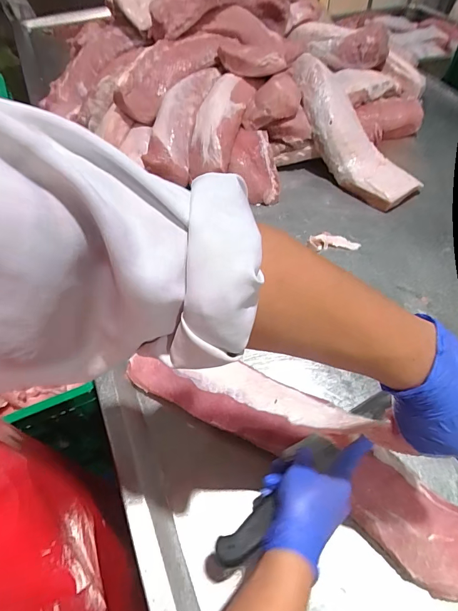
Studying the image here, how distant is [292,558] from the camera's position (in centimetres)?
30.5

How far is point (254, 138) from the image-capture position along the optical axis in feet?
2.771

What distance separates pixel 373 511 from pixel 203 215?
0.401 m

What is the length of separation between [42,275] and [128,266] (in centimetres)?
4.0

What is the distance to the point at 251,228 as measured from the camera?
200 millimetres

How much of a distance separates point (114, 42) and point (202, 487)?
1199 mm

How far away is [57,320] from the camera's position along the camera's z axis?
0.190m

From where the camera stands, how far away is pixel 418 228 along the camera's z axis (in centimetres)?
79.4

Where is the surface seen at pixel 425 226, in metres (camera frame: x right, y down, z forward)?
(0.440, -0.176, 0.794)

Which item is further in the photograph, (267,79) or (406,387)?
(267,79)

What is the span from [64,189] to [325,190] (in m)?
0.810

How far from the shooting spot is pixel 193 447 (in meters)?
0.496

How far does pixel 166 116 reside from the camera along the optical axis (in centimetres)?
84.2

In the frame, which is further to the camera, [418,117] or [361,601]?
[418,117]

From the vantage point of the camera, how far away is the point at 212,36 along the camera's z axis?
1.051 meters

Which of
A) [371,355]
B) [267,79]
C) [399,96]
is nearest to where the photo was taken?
[371,355]

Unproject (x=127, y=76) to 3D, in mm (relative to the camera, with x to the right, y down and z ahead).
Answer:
(-238, -541, 836)

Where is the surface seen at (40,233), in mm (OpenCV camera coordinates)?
(-87, -33, 164)

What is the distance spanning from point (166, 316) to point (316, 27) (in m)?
1.533

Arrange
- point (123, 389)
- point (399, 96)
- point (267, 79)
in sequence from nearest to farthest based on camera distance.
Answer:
point (123, 389)
point (267, 79)
point (399, 96)

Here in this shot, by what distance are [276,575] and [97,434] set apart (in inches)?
25.05

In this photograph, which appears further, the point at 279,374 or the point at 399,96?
the point at 399,96

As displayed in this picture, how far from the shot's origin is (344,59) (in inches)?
42.23
